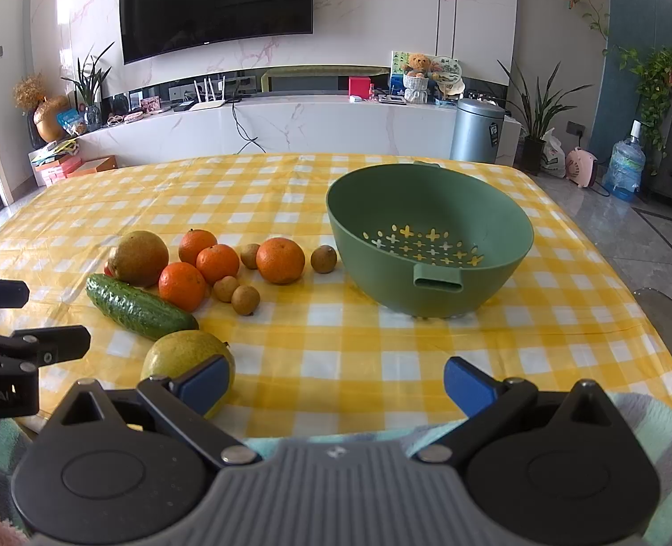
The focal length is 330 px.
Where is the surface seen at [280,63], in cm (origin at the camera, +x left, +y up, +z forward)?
(32.1, 122.1, 164.2)

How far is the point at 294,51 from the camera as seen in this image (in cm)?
159.4

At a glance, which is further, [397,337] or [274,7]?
[274,7]

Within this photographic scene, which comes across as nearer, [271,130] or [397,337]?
[397,337]

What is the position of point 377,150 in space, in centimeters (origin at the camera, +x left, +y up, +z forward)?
(-22.7, 67.0, 172.8)

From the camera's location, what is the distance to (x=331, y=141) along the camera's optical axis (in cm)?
170.7

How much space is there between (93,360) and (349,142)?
5.540 ft

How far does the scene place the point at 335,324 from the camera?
0.284m

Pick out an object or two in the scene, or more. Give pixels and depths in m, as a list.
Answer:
- yellow-green pear (183, 356): 0.183 m
- strainer bowl (432, 194): 0.369 m

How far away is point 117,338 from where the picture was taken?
0.859 feet

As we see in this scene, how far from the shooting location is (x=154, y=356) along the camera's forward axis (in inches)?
7.17

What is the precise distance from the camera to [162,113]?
1658 mm

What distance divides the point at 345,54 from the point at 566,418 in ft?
6.584

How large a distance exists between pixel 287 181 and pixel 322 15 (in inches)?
62.48

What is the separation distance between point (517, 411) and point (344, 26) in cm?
200.3

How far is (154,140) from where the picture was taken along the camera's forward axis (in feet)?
5.493

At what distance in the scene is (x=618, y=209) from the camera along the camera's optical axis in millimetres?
1488

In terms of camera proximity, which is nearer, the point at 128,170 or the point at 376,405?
the point at 376,405
